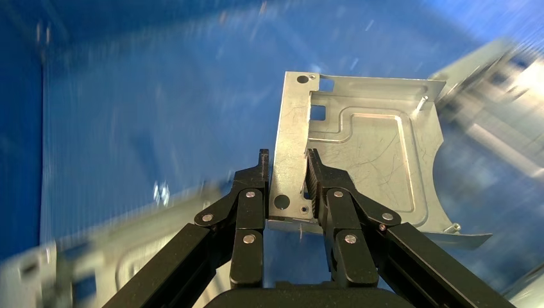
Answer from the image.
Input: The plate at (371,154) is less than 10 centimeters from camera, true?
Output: No
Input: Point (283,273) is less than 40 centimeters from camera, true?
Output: Yes
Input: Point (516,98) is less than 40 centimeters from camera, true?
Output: Yes
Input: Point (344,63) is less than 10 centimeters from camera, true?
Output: No
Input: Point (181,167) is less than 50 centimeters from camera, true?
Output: Yes
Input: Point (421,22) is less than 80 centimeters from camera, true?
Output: Yes
